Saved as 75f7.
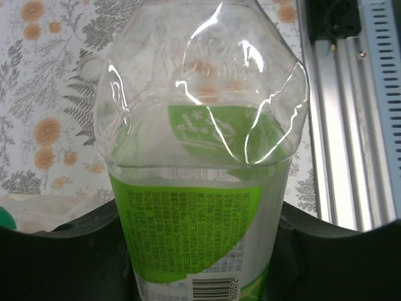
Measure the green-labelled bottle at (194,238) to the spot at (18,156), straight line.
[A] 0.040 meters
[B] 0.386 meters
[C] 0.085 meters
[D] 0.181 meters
B
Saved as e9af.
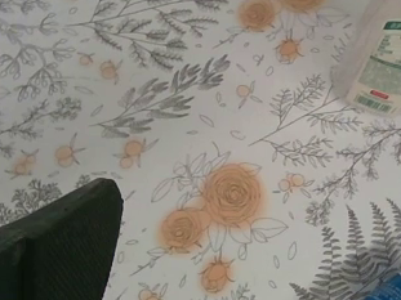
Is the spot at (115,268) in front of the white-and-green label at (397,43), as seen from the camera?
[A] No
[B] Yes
A
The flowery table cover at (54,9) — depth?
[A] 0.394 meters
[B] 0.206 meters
A
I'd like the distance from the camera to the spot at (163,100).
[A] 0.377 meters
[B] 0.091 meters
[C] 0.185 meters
A
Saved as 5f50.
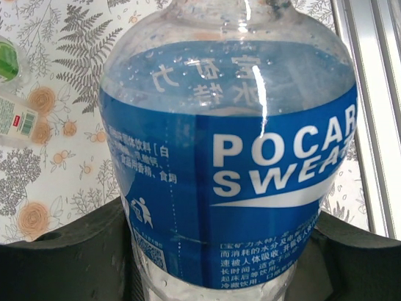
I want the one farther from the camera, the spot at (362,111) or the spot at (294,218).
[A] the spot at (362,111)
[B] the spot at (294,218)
A
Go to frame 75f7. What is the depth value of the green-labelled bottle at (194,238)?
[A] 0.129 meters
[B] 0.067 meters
B
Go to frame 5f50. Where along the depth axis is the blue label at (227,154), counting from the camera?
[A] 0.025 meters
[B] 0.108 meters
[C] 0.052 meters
C
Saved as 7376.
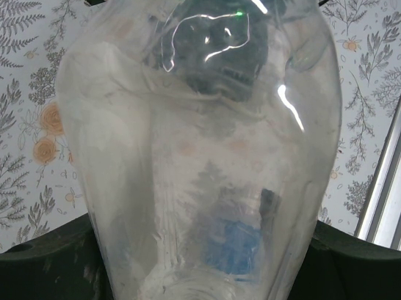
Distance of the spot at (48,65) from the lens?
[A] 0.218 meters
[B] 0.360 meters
B
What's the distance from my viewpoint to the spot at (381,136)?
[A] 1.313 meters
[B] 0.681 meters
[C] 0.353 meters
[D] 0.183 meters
C
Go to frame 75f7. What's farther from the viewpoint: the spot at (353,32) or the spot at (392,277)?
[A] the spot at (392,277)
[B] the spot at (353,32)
B
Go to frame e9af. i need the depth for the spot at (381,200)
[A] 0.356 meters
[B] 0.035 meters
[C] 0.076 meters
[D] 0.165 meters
A
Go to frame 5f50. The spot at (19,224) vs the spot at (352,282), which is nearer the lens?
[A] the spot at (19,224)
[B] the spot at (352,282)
B
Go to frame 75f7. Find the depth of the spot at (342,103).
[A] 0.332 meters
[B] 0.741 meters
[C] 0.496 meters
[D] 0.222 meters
A
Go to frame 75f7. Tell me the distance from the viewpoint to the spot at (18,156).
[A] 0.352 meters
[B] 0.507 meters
A
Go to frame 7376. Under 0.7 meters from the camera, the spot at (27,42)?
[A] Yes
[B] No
A
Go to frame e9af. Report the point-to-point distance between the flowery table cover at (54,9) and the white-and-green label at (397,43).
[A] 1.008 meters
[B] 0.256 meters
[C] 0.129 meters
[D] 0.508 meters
B
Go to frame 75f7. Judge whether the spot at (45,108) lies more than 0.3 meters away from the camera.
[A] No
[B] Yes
B
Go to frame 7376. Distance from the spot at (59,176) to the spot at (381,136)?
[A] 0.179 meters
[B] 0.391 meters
B
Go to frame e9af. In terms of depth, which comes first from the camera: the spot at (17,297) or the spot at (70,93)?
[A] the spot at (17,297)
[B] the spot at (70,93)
A
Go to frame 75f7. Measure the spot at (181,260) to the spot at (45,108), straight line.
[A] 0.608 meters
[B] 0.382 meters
B
